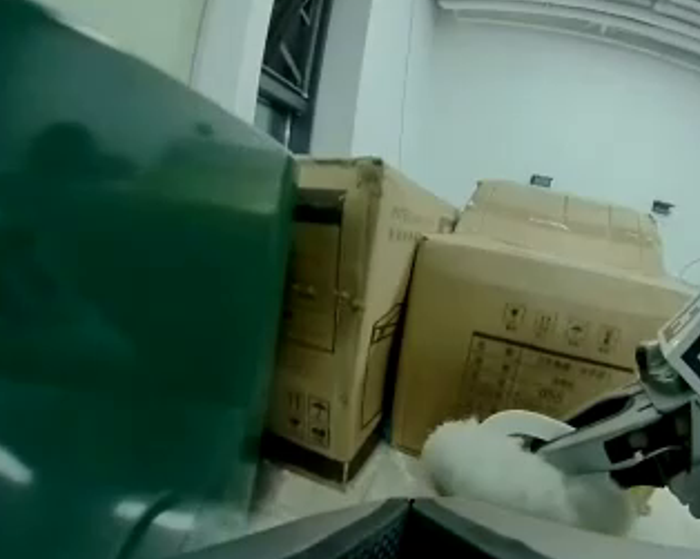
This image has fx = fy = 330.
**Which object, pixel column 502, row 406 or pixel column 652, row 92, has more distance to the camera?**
Pixel column 652, row 92.

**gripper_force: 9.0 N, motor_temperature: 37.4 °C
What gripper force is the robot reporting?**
The robot reports a gripper force of 9.0 N.

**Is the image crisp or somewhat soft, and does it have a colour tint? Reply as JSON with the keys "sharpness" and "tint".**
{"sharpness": "somewhat soft", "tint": "greenish"}

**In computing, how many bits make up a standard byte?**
Eight bits

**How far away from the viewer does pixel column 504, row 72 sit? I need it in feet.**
9 feet.

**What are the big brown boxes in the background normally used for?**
Cardboard boxes like these are normally used for packing, shipping and storing goods.

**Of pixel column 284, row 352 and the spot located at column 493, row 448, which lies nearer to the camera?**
The spot located at column 493, row 448.

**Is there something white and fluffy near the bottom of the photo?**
Yes, there is.

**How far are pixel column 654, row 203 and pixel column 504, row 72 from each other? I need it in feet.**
6 feet.

